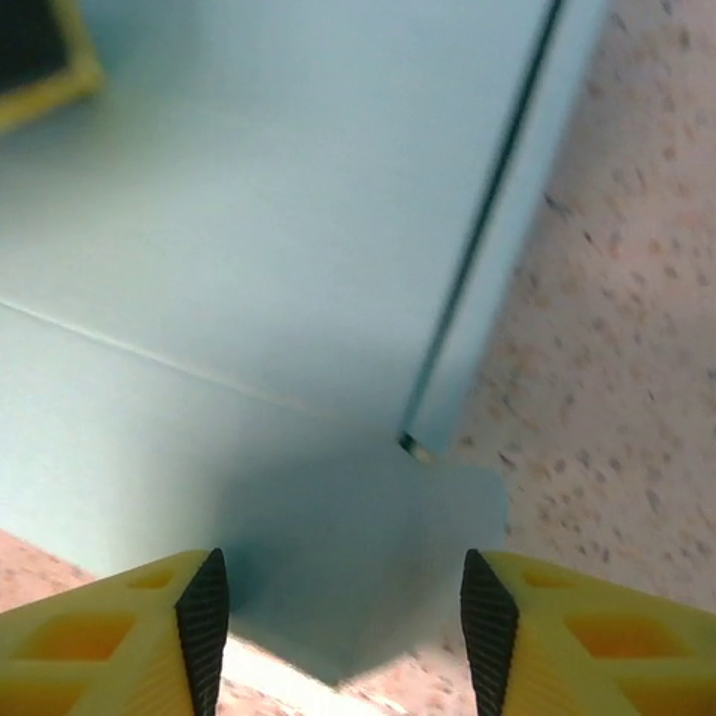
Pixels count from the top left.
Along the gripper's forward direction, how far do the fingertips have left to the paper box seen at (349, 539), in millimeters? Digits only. 5
